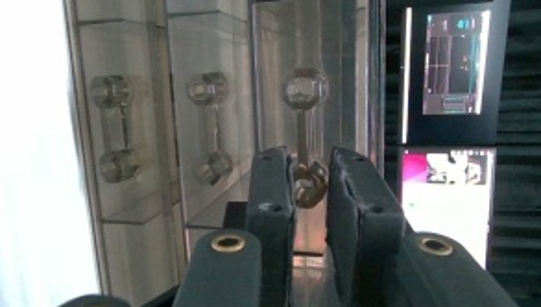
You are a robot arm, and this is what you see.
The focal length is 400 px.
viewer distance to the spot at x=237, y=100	0.12m
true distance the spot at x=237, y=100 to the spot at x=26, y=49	0.07m
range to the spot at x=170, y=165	0.14m
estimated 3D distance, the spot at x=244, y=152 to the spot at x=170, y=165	0.03m
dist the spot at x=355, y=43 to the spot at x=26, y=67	0.10m
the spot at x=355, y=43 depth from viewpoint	0.10m
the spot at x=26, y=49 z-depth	0.12m
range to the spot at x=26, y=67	0.12m
